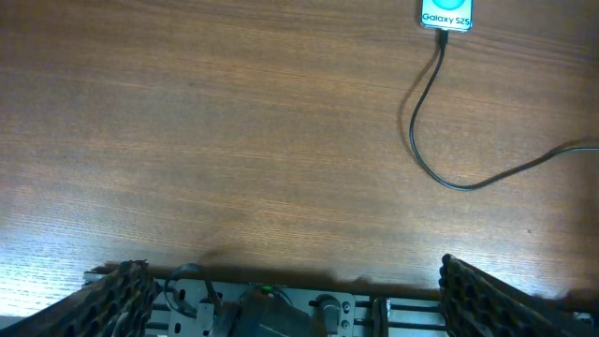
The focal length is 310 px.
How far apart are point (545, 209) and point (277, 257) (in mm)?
355

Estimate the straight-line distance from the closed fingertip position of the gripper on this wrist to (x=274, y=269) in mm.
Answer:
282

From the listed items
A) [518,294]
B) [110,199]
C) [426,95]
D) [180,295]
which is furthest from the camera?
[426,95]

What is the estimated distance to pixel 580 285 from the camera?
0.390 metres

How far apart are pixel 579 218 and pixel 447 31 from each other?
304 millimetres

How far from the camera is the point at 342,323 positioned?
1.130 ft

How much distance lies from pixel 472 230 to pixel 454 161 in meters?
0.091

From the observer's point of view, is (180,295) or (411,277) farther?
(411,277)

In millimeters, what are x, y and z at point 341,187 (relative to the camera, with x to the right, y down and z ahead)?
(50, 23, 377)

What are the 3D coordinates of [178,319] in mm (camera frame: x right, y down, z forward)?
(-132, 162, 325)

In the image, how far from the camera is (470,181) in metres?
0.391

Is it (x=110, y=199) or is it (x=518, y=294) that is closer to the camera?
(x=518, y=294)

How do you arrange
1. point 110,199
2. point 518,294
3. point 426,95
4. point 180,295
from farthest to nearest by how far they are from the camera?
point 426,95 > point 110,199 > point 180,295 > point 518,294

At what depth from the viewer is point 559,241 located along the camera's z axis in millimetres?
393

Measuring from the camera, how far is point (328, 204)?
37.4 centimetres

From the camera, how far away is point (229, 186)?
1.204 ft

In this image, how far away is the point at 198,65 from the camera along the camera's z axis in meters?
0.378

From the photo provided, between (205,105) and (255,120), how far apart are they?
0.065m

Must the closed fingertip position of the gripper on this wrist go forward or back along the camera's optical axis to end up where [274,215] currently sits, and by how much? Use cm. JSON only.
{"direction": "forward", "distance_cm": 27.3}

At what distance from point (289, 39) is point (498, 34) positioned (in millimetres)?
288

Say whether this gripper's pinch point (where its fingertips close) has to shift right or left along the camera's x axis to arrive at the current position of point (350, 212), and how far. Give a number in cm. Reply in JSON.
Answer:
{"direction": "right", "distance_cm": 6.3}

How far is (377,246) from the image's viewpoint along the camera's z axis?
1.227ft

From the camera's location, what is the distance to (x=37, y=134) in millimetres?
355

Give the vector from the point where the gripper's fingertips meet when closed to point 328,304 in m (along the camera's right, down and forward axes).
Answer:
(0.033, 0.119, 0.246)

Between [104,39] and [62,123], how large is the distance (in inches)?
4.48

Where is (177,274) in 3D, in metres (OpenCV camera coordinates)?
(-0.134, 0.115, 0.329)

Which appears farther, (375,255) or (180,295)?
(375,255)
